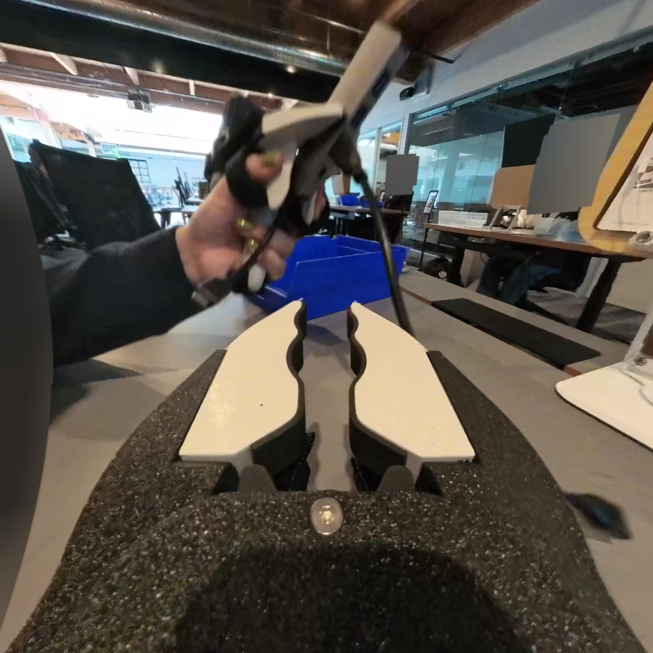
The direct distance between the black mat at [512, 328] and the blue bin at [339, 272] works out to 31 cm.
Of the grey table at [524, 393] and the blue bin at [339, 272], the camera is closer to the grey table.
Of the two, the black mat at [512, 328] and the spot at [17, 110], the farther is the spot at [17, 110].
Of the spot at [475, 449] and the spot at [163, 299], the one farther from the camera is the spot at [163, 299].
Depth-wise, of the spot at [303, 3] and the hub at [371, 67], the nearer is the hub at [371, 67].
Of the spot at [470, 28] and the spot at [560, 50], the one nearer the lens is the spot at [560, 50].
